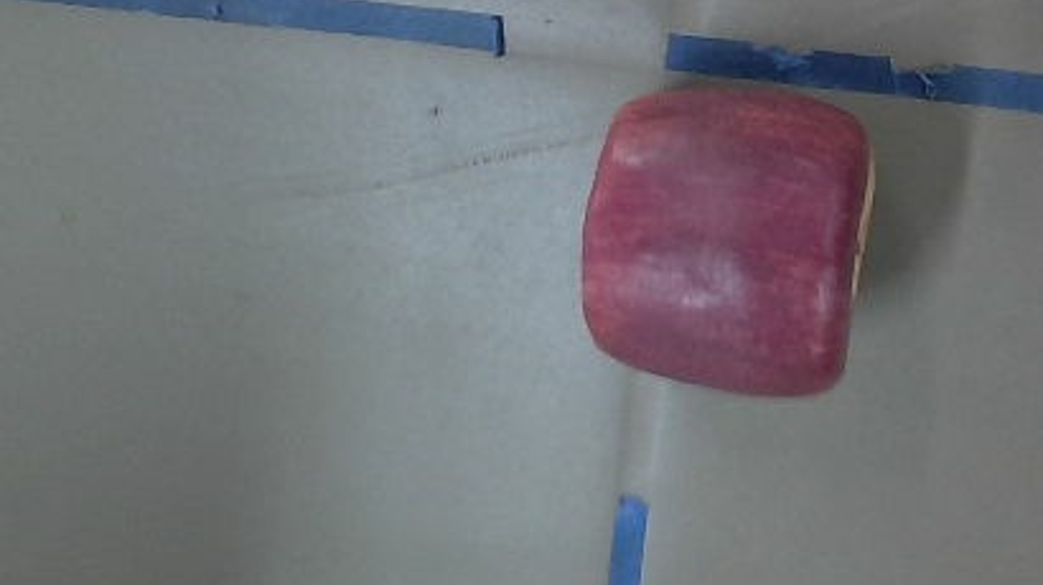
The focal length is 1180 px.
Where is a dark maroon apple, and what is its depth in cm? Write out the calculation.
Position in the image: (731, 194)
Opposite edges: (700, 383), (746, 89)
Size in pixels = sqrt((746 - 700)**2 + (383 - 89)**2) = 298 px
Actual size ~ 7.0 cm
Distance from the camera = focal length * actual size / size in pixels = 1180 * 7.0 / 298 = 27.7 cm
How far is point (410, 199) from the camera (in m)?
0.349
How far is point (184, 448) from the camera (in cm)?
39.0
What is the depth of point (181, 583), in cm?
40.6
